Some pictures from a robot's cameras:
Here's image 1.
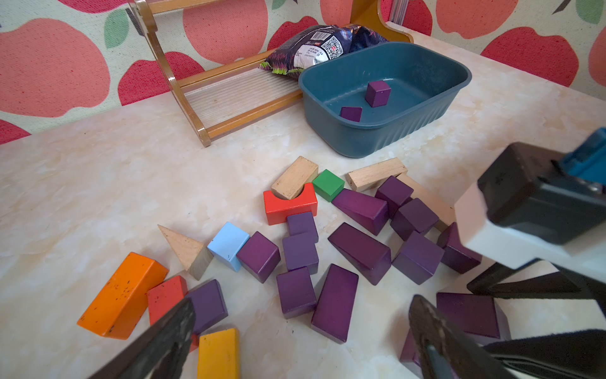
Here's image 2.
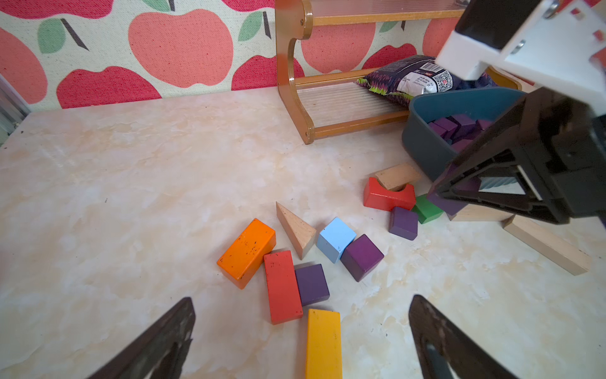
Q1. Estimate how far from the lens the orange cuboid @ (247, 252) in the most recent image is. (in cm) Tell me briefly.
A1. Roughly 21.3cm from the viewpoint.

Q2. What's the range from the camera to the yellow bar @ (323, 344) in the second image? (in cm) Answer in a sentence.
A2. That's 18.0cm.

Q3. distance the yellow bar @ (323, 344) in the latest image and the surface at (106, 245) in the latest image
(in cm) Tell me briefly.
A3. Looks like 25.6cm.

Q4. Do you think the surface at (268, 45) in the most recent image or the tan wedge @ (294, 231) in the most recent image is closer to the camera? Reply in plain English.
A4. The tan wedge @ (294, 231) in the most recent image, it seems.

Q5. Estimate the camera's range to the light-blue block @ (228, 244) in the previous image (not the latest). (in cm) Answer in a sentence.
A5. It's about 20.4cm away.

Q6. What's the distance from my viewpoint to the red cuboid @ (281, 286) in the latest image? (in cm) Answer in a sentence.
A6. I'd say 20.8cm.

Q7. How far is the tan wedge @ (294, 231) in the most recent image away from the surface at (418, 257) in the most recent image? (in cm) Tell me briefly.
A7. About 14.8cm.

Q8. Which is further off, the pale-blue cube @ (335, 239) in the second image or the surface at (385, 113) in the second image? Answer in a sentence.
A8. The surface at (385, 113) in the second image is the more distant one.

